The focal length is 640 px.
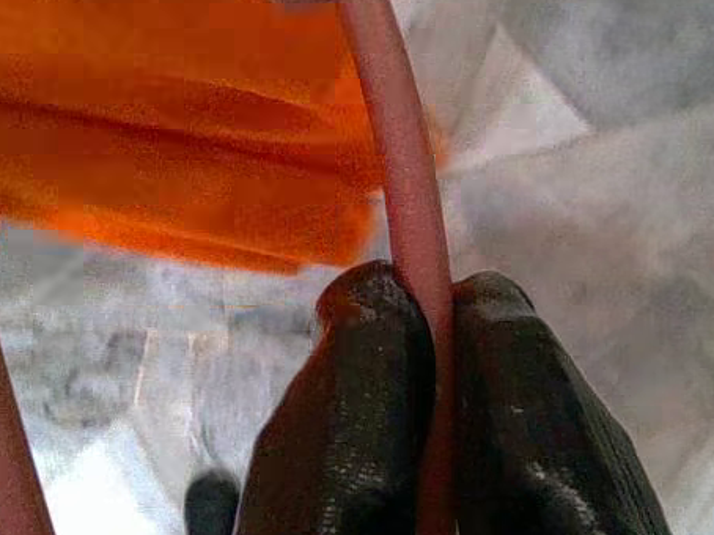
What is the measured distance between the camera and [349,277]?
8.8 cm

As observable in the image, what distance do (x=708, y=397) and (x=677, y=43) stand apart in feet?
1.238

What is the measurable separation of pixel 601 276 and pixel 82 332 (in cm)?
62.1

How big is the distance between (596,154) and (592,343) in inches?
8.02

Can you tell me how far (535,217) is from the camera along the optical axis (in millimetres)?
689

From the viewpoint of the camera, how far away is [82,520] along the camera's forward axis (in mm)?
767

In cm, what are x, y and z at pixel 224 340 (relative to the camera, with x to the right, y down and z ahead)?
(-15.3, 8.5, 74.7)

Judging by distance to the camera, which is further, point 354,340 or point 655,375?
point 655,375

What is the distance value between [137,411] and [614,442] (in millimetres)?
773

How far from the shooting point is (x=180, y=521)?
73.0 centimetres

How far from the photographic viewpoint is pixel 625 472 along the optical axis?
0.062 meters

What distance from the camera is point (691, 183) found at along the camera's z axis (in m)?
0.651

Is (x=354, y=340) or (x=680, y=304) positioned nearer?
(x=354, y=340)

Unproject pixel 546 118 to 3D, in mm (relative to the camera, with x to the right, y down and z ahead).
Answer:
(211, -165, 700)

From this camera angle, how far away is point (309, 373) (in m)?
0.074

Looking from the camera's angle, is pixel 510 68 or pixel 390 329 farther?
pixel 510 68

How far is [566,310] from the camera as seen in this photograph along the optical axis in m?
0.670
